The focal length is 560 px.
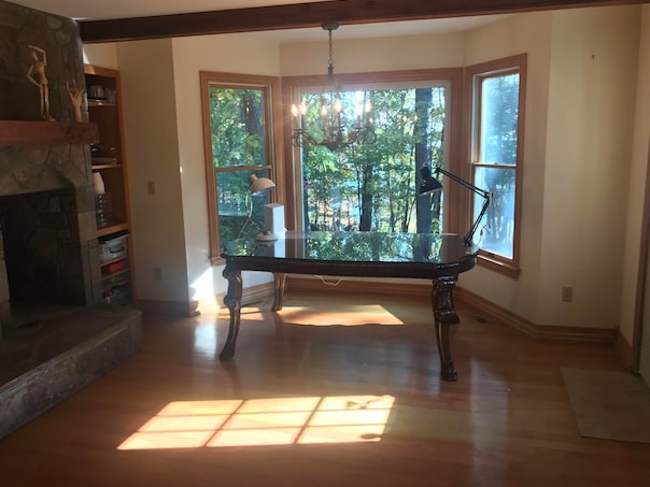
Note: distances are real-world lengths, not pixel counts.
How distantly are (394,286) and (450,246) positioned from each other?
5.53ft

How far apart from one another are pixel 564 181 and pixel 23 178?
3.66 meters

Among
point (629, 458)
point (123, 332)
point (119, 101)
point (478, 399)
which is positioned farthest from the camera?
point (119, 101)

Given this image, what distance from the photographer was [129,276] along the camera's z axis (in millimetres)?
4970

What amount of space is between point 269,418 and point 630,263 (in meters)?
2.59

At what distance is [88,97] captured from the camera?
4.47 m

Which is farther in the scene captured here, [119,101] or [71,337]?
[119,101]

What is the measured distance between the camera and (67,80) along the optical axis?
4.02m

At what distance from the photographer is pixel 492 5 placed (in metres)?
3.31

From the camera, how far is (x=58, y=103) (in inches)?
156

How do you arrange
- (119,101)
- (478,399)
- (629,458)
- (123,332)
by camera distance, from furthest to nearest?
(119,101) → (123,332) → (478,399) → (629,458)

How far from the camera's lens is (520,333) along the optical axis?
4302mm

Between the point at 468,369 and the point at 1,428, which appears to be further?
the point at 468,369

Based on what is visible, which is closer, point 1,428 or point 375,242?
point 1,428

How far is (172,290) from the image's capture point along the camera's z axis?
491cm

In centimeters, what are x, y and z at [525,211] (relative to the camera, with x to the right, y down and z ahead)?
(153, -25, 427)

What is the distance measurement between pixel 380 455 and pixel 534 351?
1.77m

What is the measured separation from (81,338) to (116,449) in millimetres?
976

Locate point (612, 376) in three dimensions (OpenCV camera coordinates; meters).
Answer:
(1.81, 0.84, 3.53)

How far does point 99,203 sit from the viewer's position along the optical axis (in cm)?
472

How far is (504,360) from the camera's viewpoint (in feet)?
12.5

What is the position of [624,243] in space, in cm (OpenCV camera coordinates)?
(209, 0, 391)

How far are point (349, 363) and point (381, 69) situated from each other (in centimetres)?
275
